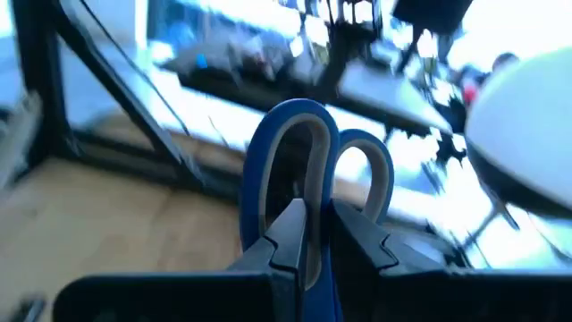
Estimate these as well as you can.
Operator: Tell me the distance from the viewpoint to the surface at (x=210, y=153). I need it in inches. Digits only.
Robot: 23.3
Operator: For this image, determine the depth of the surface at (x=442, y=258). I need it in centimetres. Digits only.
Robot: 52.3
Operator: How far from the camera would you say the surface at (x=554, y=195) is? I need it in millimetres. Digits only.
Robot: 279
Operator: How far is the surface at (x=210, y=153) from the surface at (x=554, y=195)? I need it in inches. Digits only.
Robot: 20.7
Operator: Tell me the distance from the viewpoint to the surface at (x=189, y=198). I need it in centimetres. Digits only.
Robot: 47.7
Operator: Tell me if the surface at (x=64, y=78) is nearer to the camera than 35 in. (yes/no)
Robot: yes
